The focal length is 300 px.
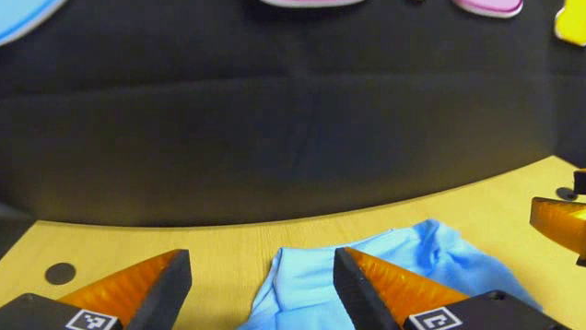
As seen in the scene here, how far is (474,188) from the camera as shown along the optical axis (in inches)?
17.98

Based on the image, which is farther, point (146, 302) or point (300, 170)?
point (300, 170)

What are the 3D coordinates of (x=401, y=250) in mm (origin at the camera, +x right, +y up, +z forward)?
(145, -133, 368)

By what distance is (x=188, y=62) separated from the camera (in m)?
0.223

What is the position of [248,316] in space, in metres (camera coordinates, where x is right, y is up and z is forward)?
(-0.045, -0.196, 0.292)

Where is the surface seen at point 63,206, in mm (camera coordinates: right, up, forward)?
(-317, -81, 325)

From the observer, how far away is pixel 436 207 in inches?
16.77

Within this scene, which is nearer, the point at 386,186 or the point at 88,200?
the point at 88,200

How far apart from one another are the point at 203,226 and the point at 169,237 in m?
0.053

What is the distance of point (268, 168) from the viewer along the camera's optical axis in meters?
0.330

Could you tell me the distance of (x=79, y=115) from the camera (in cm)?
23.2

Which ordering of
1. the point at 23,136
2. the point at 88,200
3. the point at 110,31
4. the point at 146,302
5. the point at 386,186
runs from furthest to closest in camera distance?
the point at 386,186, the point at 88,200, the point at 23,136, the point at 110,31, the point at 146,302

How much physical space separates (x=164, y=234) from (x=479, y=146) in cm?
48.3

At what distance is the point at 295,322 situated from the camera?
0.282m

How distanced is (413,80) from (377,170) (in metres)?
0.139

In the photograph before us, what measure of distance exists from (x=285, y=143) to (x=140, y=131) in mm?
147

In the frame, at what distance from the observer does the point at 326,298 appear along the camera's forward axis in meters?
0.311

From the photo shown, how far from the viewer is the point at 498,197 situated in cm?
41.9

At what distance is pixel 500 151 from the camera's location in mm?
413

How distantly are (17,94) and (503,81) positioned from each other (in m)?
0.581

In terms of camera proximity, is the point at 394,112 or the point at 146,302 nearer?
the point at 146,302

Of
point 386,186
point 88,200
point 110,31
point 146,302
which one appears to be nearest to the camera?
point 146,302

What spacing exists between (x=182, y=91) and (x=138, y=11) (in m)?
0.090
